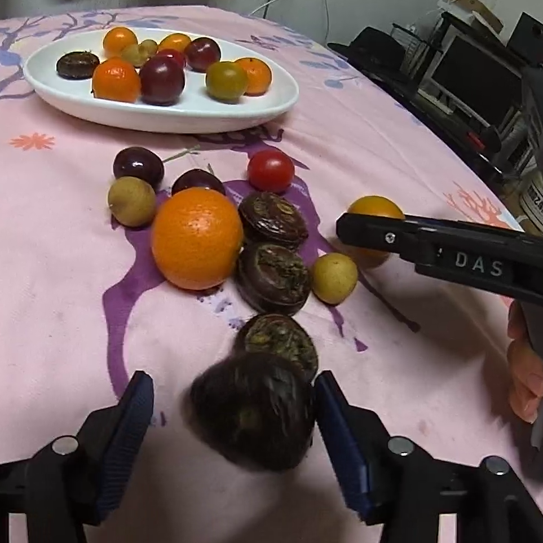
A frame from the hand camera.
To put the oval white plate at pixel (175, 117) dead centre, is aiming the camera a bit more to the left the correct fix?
Yes
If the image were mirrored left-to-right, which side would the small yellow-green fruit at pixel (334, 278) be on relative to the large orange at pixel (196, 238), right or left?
Left
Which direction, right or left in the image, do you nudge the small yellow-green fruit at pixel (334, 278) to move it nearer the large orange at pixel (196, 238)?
Left
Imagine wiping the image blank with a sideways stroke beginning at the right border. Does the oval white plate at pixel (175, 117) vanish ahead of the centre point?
No
